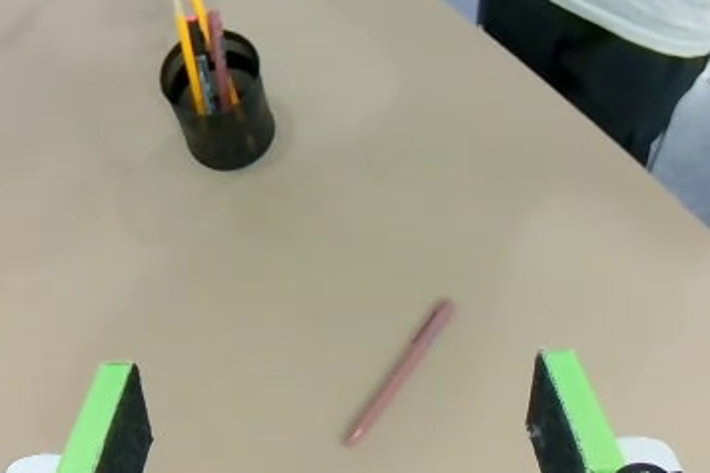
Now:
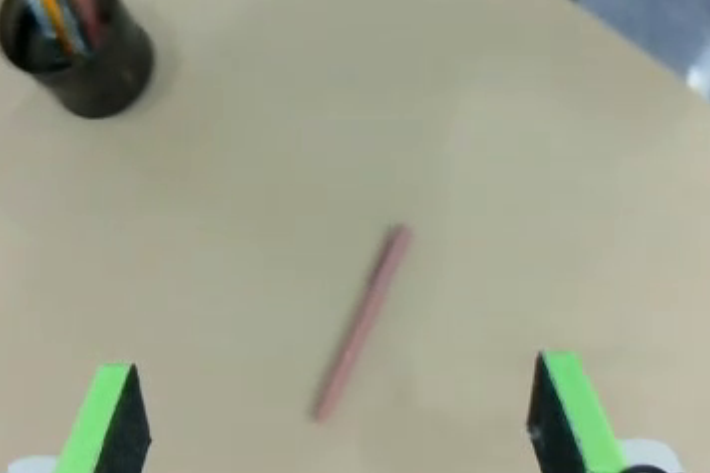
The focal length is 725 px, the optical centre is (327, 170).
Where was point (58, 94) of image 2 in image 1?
[190, 143]
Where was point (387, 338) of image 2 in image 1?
[420, 389]
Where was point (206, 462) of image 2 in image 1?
[244, 462]
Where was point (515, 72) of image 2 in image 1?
[563, 198]
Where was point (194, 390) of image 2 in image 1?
[249, 400]
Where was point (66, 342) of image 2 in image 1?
[150, 339]
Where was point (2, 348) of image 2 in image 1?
[94, 333]
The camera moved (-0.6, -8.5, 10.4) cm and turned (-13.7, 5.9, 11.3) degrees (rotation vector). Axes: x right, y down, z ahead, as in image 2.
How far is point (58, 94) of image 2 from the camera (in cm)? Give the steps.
Same point in image 1: (190, 143)
Lens distortion: too large to triangulate
Depth ~ 46.1 cm
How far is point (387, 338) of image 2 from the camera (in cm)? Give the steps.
Same point in image 1: (420, 389)
Lens distortion: too large to triangulate
Depth ~ 46.9 cm
